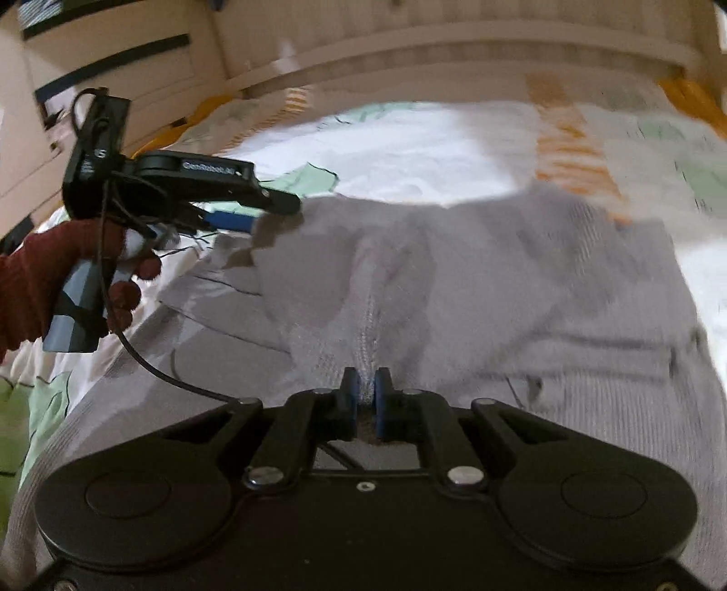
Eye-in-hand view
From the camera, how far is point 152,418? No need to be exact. 17cm.
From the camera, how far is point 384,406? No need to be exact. 10cm.
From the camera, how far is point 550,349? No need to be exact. 15cm.
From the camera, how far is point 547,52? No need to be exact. 71cm.
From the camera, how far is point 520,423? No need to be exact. 8cm.
